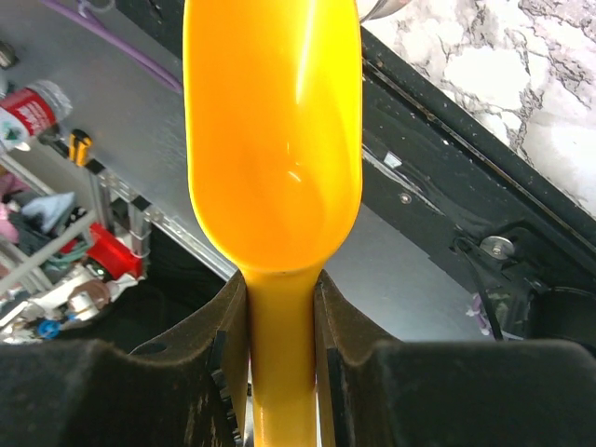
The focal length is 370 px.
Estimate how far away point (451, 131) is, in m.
0.301
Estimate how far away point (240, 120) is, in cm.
12.9
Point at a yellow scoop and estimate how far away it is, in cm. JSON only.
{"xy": [274, 65], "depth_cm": 12.7}
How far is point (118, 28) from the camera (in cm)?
41.9
